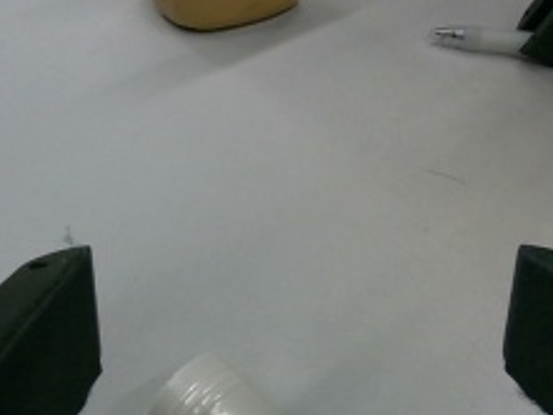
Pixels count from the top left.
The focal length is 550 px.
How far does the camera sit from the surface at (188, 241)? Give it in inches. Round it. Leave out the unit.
8
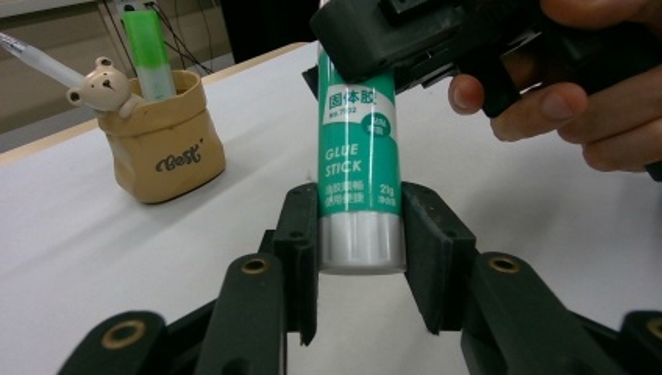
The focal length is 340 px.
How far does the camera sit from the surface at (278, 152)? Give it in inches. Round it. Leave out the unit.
12
